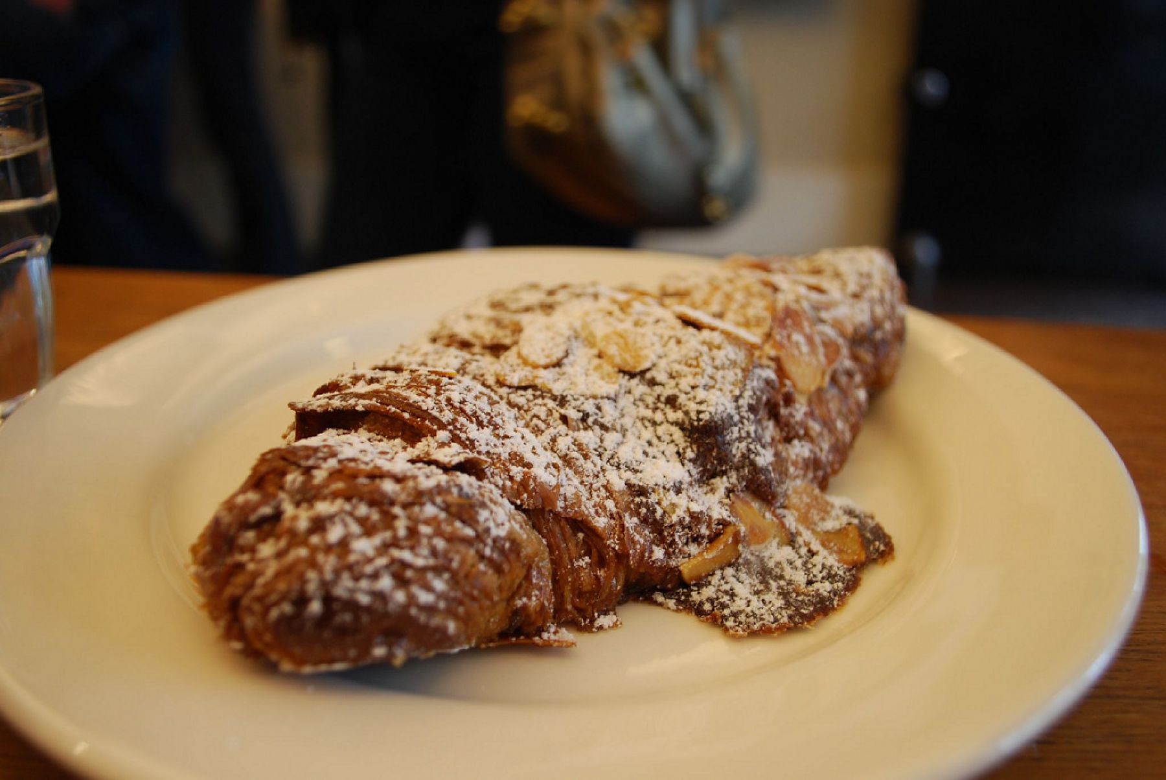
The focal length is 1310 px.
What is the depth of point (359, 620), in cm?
20.5
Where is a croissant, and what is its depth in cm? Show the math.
Position in the image: (571, 470)
Edge pixels: (197, 581), (891, 371)
Size in pixels = sqrt((891 - 197)^2 + (581 - 371)^2) = 725 px
Real size: about 13.8 cm
Depth = focal length * real size / size in pixels = 1310 * 13.8 / 725 = 24.9 cm
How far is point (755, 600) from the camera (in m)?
0.248
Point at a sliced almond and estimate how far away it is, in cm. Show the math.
Position in the image: (715, 324)
Edge pixels: (670, 307), (760, 343)
Size in pixels = sqrt((760 - 670)^2 + (343 - 307)^2) = 97 px
Real size: about 2.0 cm
Depth = focal length * real size / size in pixels = 1310 * 2.0 / 97 = 27.0 cm
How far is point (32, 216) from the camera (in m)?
0.285
